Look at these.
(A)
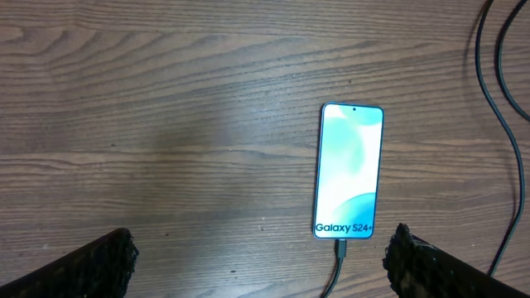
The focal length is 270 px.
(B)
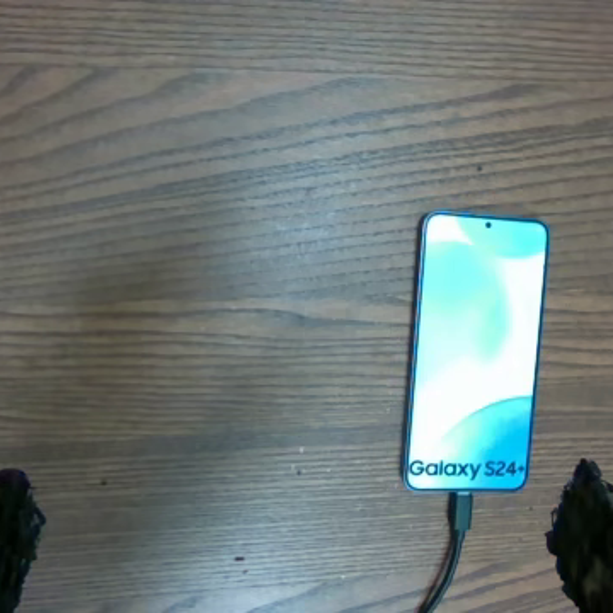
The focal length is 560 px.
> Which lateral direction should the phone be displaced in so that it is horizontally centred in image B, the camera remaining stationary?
Left
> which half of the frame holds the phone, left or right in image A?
Right
